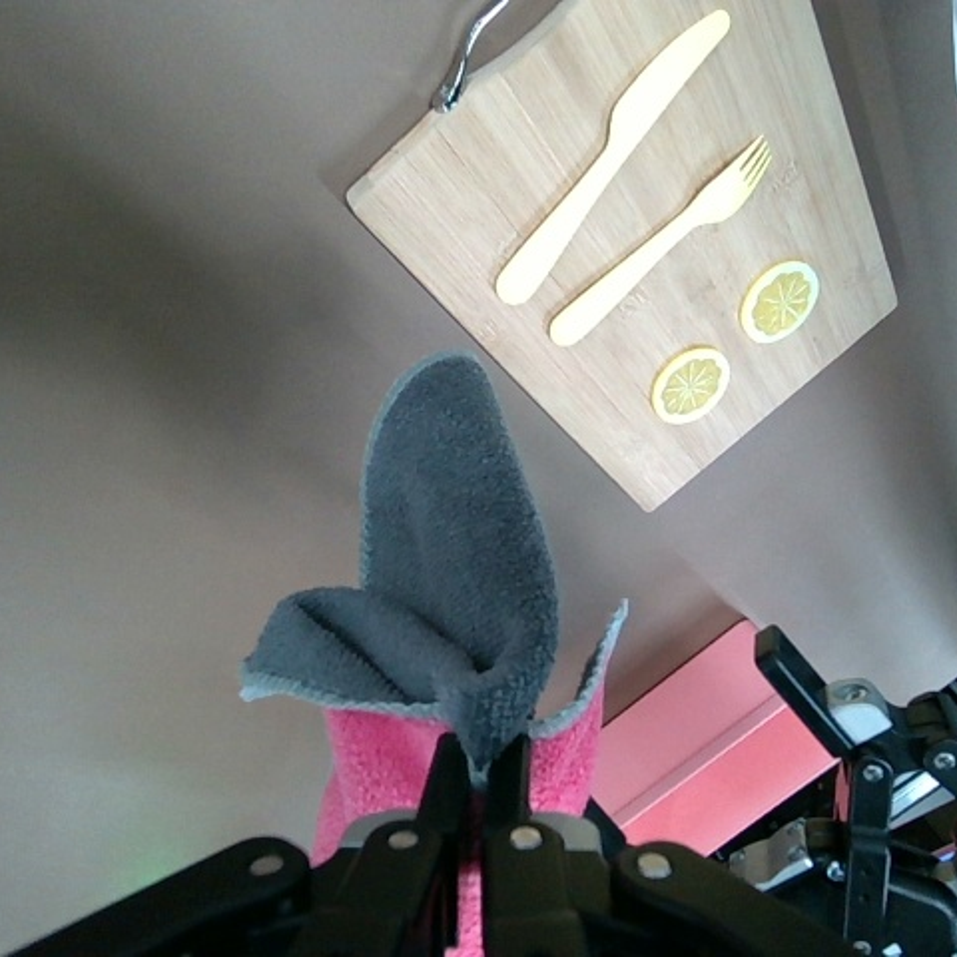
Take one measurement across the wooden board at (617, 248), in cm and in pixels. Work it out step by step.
Physical size ≈ 24.5 cm
Edges: (492, 354), (827, 72)
Apparent size = √((827 − 492)² + (354 − 72)²) = 438 px
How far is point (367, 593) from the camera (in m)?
0.205
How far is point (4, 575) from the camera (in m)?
0.421
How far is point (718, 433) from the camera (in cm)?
58.5
